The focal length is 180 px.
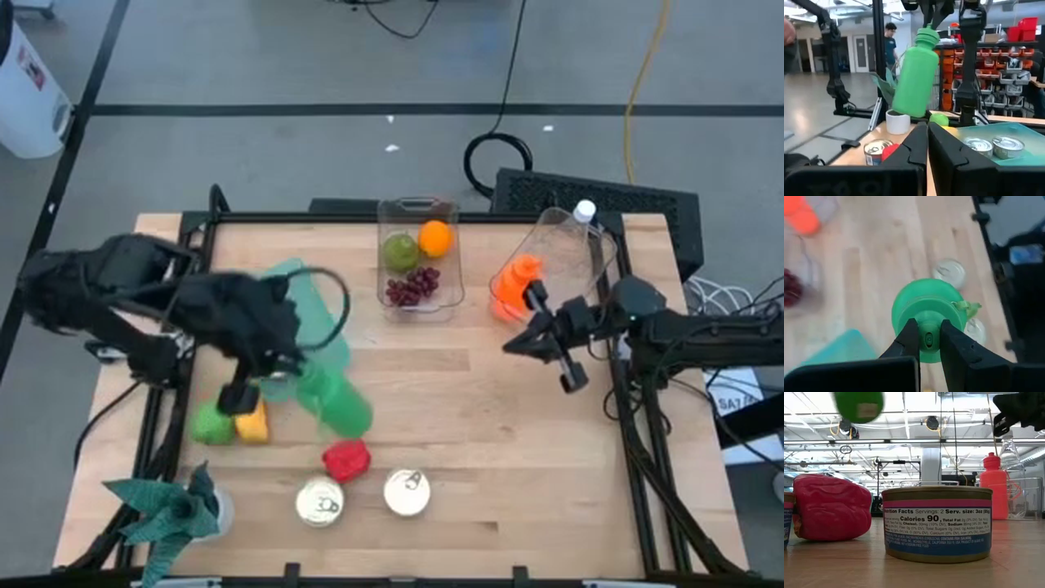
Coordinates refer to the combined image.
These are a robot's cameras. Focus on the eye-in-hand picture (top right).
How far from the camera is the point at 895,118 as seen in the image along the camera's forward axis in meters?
0.646

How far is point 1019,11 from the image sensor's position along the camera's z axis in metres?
4.330

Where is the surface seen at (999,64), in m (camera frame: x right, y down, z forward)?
(1.012, -0.404, 2.117)

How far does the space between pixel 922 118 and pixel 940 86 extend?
7.080 feet

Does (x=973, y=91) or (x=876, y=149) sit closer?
(x=876, y=149)

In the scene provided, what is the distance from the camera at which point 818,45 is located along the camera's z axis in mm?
5032

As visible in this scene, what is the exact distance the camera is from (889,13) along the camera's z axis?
5094 mm

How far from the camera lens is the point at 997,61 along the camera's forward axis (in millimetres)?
2126

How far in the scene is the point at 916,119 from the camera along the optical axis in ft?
2.502

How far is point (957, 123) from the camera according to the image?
70.8cm

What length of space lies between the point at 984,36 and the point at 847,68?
4.295 m

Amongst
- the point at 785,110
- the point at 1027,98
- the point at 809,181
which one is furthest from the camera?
the point at 785,110

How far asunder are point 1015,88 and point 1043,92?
14.28 inches

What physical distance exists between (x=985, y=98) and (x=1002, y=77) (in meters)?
0.313

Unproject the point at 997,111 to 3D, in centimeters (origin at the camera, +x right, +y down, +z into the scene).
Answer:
(102.4, 17.2, 219.6)

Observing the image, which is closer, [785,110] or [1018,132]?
[1018,132]

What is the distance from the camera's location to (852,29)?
5.062 metres
